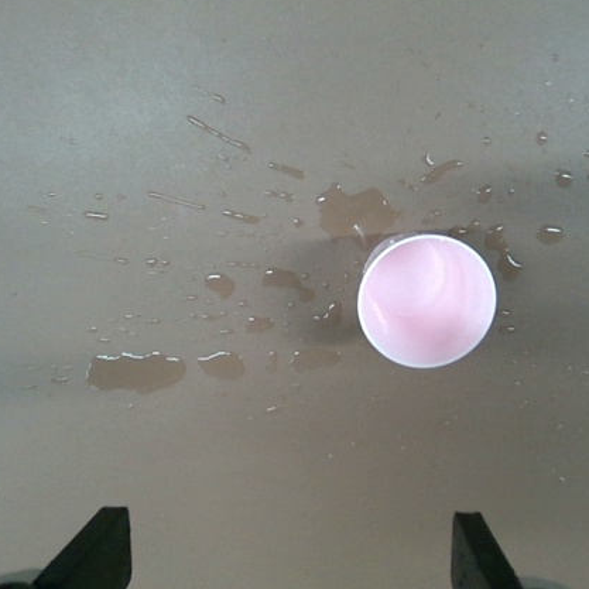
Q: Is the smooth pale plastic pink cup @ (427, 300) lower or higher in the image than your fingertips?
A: Higher
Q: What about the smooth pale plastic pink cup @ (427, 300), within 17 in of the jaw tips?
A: Yes
